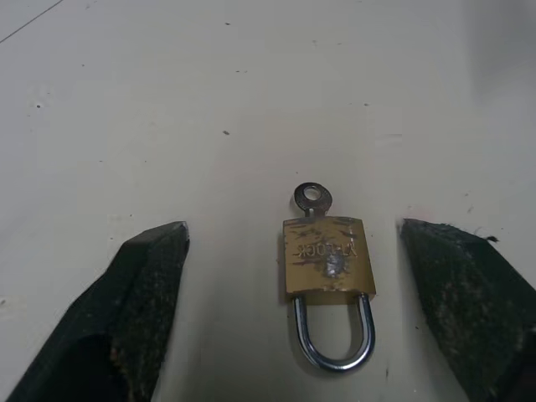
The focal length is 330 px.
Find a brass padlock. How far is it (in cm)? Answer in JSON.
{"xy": [328, 271], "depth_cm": 8.6}
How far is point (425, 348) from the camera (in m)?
0.08
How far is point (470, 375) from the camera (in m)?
0.07
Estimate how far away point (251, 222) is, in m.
0.10
